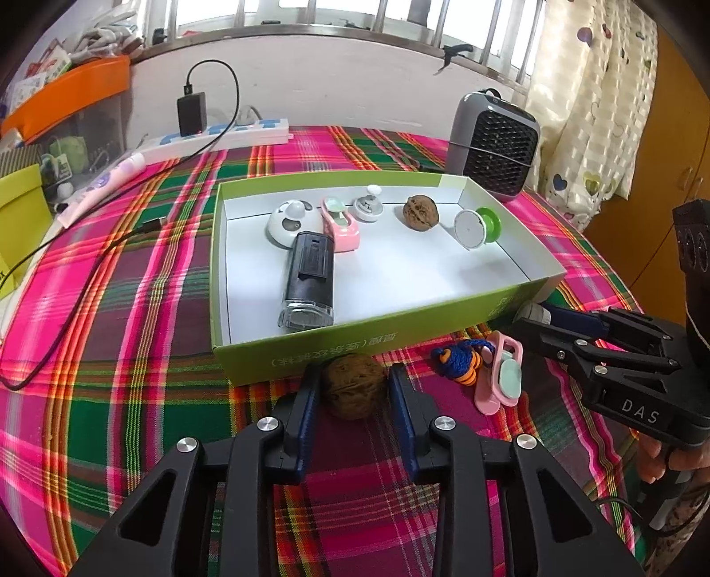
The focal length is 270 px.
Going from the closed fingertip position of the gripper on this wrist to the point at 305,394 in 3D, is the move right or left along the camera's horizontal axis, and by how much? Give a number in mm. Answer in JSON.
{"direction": "left", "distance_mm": 18}

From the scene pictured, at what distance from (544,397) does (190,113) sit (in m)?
0.508

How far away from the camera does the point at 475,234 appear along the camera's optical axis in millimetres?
204

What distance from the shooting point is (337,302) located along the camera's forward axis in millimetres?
161

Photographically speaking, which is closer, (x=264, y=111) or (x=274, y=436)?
(x=274, y=436)

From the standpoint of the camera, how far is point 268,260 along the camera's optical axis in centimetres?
17.4

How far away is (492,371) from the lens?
12.3 cm

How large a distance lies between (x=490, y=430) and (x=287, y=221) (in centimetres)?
17.8

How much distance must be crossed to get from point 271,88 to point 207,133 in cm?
20.1

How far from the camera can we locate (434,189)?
24.8 centimetres

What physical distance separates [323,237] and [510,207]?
0.283 m

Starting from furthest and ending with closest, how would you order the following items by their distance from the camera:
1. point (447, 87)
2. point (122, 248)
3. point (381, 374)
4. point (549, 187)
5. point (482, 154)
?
point (549, 187) → point (447, 87) → point (482, 154) → point (122, 248) → point (381, 374)

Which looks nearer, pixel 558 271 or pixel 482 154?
pixel 558 271

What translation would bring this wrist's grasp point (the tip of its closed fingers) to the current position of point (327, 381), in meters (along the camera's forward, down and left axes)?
(-0.021, -0.002, 0.011)

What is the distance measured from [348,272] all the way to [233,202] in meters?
0.108

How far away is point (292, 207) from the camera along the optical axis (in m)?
0.177

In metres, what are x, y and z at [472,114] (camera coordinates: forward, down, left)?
(0.227, -0.204, -0.129)

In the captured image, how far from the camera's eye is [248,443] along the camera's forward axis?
6.7 cm

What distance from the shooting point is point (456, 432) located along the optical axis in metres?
0.073

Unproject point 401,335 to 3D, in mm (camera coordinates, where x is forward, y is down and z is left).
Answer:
(131, 17, -23)

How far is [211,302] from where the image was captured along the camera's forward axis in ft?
0.341

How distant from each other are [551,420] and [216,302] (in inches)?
7.81

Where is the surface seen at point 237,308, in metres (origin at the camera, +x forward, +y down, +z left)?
(0.146, 0.004, 0.067)

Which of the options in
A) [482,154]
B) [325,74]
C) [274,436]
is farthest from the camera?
[325,74]

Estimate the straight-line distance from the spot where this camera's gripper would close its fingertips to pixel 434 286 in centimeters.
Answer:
8.8

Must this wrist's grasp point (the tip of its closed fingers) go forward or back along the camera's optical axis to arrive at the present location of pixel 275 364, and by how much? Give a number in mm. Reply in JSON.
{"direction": "back", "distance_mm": 19}

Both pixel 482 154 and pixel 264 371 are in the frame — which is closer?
pixel 264 371
